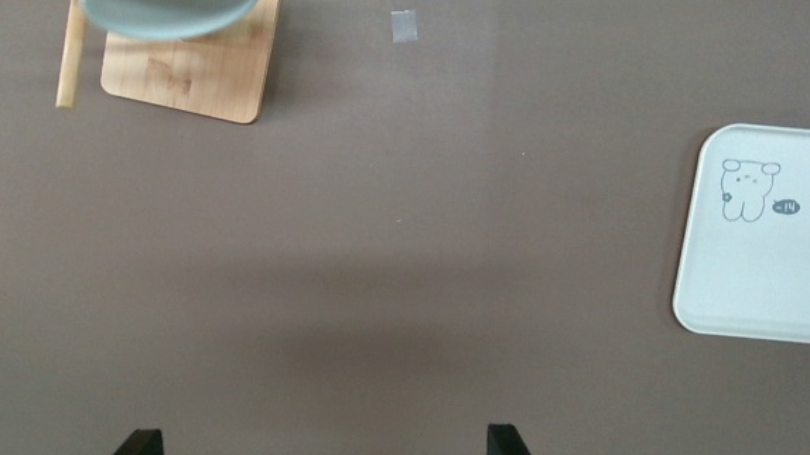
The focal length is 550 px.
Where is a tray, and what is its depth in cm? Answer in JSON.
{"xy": [744, 279], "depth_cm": 57.1}
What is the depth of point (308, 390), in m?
0.603
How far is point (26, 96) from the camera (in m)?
0.558
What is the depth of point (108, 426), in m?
0.615
